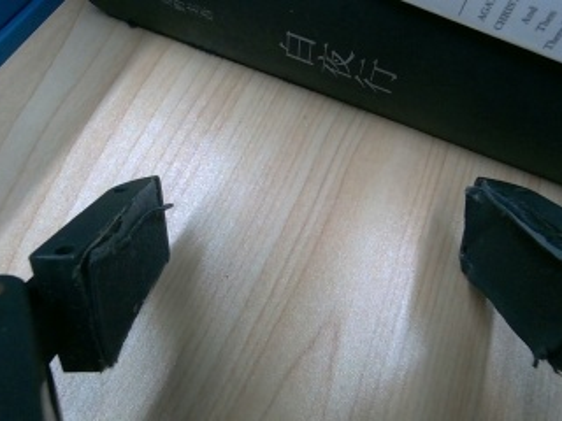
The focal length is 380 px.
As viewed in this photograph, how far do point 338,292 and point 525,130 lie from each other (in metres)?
0.06

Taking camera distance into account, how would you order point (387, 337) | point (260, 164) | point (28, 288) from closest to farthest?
point (28, 288)
point (387, 337)
point (260, 164)

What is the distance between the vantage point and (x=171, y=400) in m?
0.09

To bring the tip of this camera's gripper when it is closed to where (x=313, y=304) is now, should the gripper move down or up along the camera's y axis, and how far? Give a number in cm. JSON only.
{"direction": "down", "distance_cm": 2.8}

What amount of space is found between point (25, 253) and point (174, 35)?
0.267 ft

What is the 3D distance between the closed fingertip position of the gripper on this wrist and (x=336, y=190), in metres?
0.009

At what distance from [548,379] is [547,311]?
36 millimetres

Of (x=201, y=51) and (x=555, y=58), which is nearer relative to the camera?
(x=555, y=58)

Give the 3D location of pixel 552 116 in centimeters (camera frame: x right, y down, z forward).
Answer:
(6.3, -2.2, 8.7)

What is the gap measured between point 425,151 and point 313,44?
0.05 meters

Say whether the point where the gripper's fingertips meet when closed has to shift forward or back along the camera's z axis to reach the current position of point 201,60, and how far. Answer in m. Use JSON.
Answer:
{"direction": "forward", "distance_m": 0.022}

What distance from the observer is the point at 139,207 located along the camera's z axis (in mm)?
77

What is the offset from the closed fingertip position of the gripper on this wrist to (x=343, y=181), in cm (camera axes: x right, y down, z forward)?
(1.1, -0.4, 0.2)

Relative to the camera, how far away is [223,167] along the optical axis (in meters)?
0.11

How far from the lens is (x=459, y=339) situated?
9.2cm

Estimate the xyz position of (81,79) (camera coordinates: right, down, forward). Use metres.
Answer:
(-0.066, -0.043, 0.126)

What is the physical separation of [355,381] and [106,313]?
5.8cm

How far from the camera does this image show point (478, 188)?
0.08m

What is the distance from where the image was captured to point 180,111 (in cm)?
12.1

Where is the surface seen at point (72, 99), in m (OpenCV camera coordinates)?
(-0.067, -0.036, 0.123)

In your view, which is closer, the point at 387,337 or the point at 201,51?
the point at 387,337

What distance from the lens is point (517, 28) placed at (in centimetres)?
7.3

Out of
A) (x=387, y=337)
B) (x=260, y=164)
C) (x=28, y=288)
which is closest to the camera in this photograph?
(x=28, y=288)

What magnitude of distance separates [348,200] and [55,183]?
8.4cm

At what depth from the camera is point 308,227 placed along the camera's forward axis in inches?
4.11

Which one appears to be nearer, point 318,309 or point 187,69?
point 318,309

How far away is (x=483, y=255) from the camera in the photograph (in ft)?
0.27
